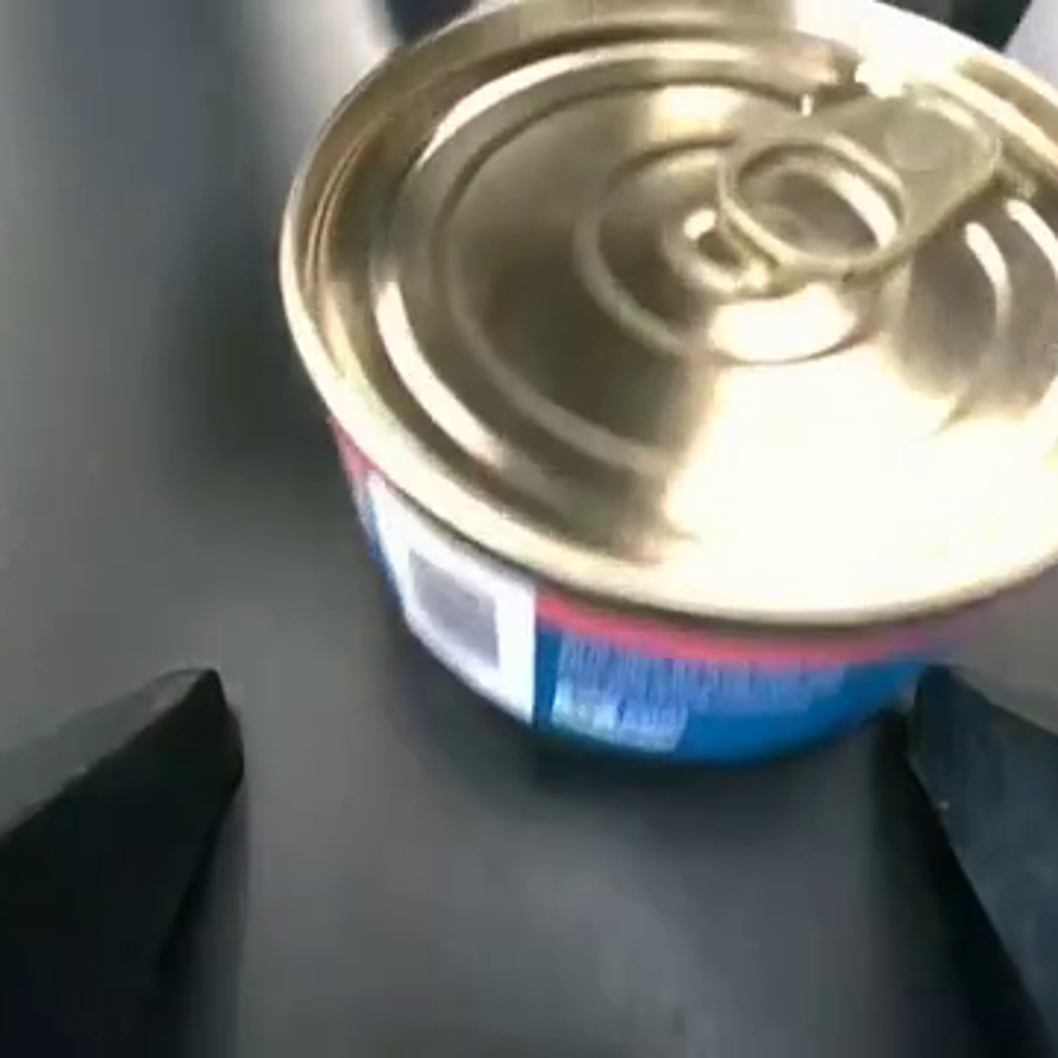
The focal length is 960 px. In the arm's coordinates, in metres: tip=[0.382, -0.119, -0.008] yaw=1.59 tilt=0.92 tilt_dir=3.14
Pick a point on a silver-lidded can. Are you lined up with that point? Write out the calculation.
Silver-lidded can: at (745, 289)
Where the gripper would land if lowered straight down: (575, 703)
Gap right in the image ≈ 0.012 m
Gap up in the image ≈ 0.020 m
Image right, in the arm's axes = (cos(yaw), sin(yaw)) = (cos(1.59), sin(1.59)) = (-0.019, 1.000)
Image up, in the arm's axes = (-sin(yaw), cos(yaw)) = (-1.000, -0.019)
Move = gap right · image right + gap up · image up = 0.012 · (-0.019, 1.000) + 0.020 · (-1.000, -0.019) = (-0.020, 0.012) m
Goal = tip + move = (0.382, -0.119) + (-0.020, 0.012) = (0.362, -0.107) m
Length of the move = √((-0.020)² + 0.012²) = 0.023 m
Lined up (within 0.02 m)? 0.023 ≥ 0.02, so no
